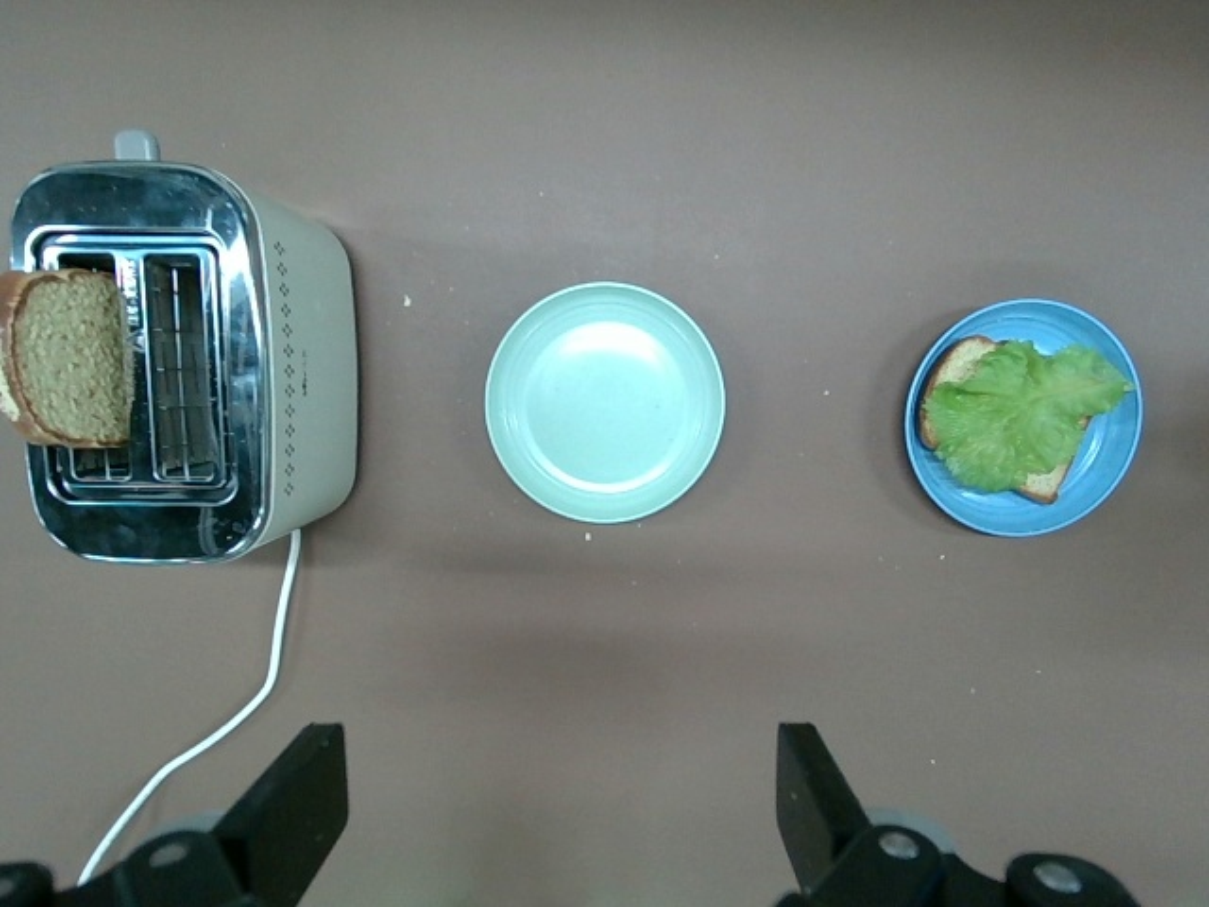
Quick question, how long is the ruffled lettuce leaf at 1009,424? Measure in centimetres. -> 15.1 centimetres
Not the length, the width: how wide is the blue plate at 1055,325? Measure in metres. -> 0.195 metres
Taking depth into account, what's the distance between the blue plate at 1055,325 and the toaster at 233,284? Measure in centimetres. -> 62.5 centimetres
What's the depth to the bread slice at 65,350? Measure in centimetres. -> 42.9 centimetres
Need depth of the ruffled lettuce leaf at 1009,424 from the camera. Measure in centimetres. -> 59.4 centimetres
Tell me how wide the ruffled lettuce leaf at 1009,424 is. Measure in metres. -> 0.106 metres
